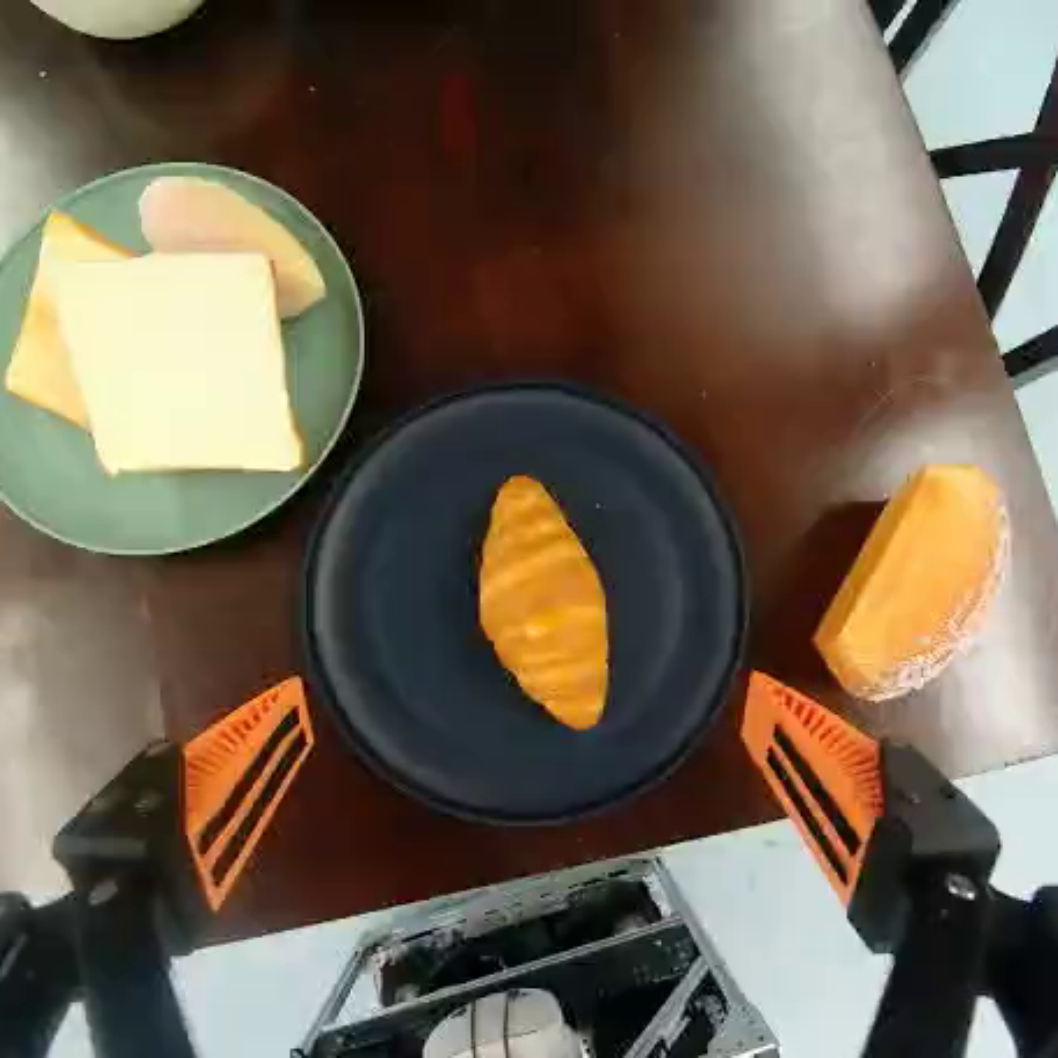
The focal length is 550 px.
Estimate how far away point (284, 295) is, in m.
0.330
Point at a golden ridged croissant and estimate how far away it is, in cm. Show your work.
Position in the image: (541, 602)
Edges: (542, 486), (542, 704)
Apparent size = 704 - 486 = 218 px
Physical size: about 12.1 cm
Depth = focal length * physical size / apparent size = 550 * 12.1 / 218 = 30.5 cm
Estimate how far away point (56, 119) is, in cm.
37.8
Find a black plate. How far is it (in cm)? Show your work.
Position in the image: (418, 690)
Edges: (306, 635), (740, 573)
Apparent size = sqrt((740 - 306)^2 + (635 - 573)^2) = 438 px
Physical size: about 25.5 cm
Depth = focal length * physical size / apparent size = 550 * 25.5 / 438 = 32.0 cm
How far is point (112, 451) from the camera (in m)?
0.310
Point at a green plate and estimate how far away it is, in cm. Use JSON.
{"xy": [35, 458], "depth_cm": 34.3}
